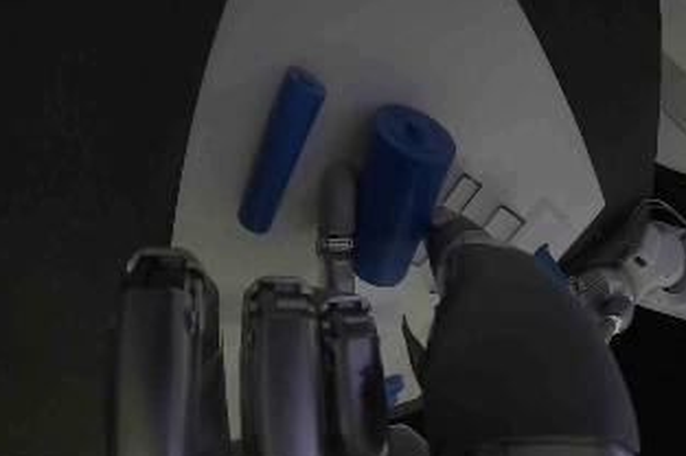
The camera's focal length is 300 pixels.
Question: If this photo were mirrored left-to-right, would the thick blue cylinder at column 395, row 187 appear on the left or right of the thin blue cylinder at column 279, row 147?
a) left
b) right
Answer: a) left

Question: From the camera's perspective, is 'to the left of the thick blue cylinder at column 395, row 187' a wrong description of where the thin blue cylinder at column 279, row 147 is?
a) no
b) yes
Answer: a) no

